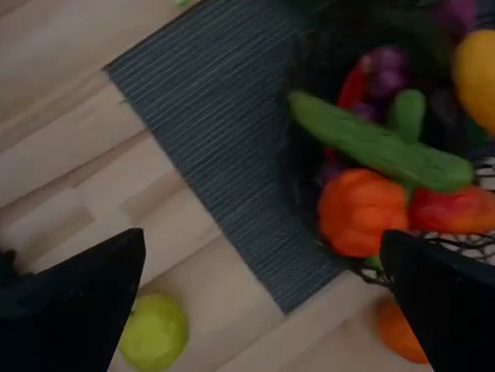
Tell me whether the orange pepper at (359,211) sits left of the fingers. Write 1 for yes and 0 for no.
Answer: 0
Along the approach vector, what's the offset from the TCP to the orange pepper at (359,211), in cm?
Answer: 14.3 centimetres
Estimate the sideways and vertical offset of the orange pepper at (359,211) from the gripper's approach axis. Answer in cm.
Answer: right by 8.5 centimetres and down by 5.1 centimetres
